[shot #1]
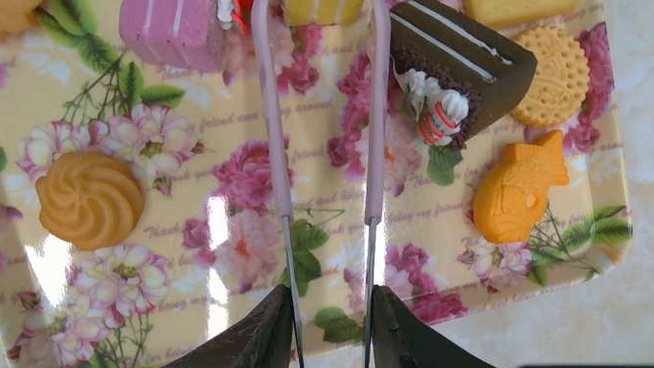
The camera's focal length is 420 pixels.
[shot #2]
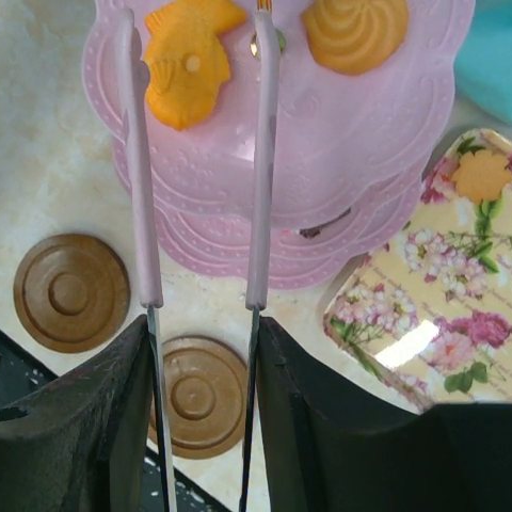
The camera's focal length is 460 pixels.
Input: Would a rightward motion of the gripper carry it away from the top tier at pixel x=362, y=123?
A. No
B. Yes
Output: A.
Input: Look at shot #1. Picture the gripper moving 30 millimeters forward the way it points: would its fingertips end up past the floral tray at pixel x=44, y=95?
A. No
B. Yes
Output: A.
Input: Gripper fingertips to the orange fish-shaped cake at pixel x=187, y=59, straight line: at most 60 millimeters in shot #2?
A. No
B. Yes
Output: A.
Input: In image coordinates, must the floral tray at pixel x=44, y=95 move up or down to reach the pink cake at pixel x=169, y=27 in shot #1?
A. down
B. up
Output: B.
